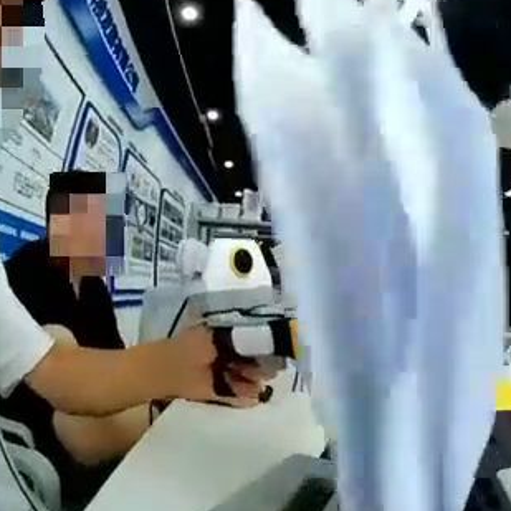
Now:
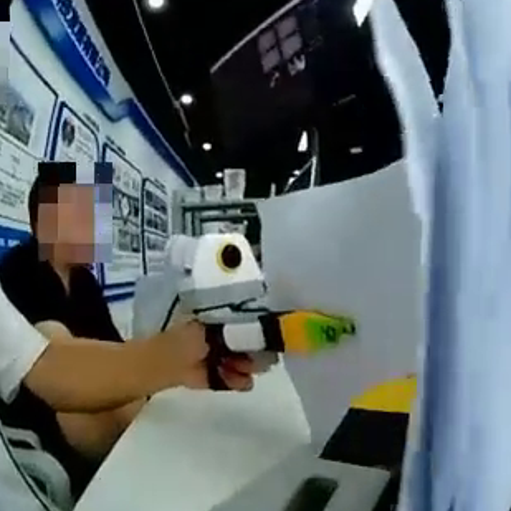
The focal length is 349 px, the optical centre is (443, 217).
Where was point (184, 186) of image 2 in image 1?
[202, 200]
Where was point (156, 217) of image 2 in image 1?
[171, 229]
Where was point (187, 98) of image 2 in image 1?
[213, 114]
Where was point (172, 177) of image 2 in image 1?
[192, 191]
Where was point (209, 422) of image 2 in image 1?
[216, 450]
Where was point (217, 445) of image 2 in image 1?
[225, 475]
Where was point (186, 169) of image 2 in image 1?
[206, 184]
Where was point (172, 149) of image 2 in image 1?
[194, 163]
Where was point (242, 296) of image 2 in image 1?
moved
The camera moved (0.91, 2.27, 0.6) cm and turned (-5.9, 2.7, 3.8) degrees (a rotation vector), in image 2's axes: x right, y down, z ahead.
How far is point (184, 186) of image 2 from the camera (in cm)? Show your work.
In image 1: (202, 200)
Lens distortion: too large to triangulate
Depth: about 425.5 cm
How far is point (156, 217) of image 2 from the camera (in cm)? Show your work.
In image 1: (171, 229)
Lens distortion: too large to triangulate
Depth: about 293.2 cm
